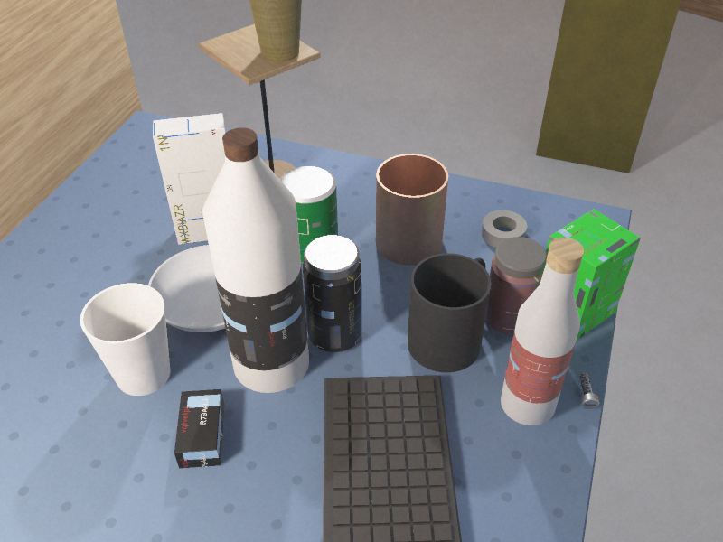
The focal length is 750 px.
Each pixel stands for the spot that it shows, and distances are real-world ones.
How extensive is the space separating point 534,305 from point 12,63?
2.410 feet

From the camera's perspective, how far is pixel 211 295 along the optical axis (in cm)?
94.3

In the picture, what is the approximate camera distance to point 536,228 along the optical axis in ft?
3.405

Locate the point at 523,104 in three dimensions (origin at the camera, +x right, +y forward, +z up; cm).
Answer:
(61.5, 283.6, 63.2)

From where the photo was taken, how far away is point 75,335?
35.52 inches

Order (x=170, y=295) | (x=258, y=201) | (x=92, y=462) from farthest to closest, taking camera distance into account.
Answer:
1. (x=170, y=295)
2. (x=92, y=462)
3. (x=258, y=201)

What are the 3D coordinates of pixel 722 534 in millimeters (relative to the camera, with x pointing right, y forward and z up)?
(773, 1603, -564)

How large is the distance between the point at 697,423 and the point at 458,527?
131.6 cm

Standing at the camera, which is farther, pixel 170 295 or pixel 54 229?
pixel 54 229

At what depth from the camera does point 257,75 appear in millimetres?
926

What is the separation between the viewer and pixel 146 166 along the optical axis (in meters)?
1.147

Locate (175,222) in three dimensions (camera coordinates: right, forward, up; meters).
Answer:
(-0.246, 0.991, 0.064)

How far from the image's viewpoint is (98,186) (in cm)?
111.2

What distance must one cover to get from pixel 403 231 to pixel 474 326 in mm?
185

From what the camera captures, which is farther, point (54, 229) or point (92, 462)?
point (54, 229)

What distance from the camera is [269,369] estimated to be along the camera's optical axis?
811 millimetres

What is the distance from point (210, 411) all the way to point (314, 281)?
0.175 metres

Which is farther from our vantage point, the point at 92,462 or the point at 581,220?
the point at 581,220

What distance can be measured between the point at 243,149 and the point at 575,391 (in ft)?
1.507

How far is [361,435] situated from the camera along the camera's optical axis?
778 millimetres

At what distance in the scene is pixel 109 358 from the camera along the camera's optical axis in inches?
30.69

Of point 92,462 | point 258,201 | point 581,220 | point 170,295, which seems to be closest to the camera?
point 258,201

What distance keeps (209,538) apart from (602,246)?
51.2cm
